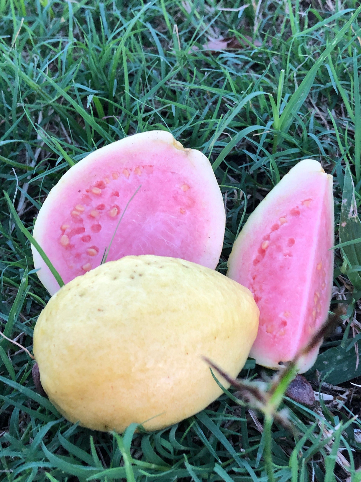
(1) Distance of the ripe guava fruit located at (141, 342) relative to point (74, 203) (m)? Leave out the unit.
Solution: 0.074
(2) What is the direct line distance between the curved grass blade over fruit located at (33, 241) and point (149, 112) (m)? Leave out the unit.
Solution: 0.094
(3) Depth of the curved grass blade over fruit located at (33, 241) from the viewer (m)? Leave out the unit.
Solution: 0.196
